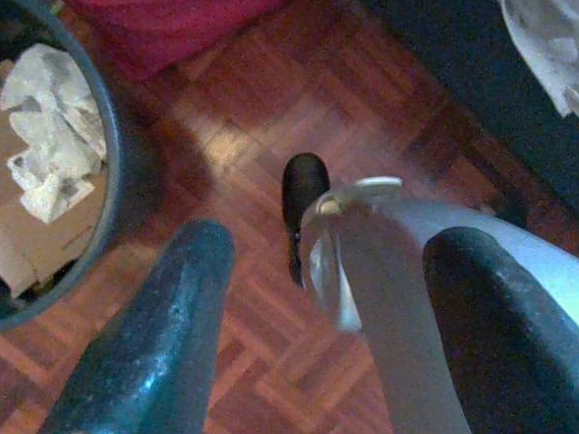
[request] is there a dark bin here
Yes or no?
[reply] Yes.
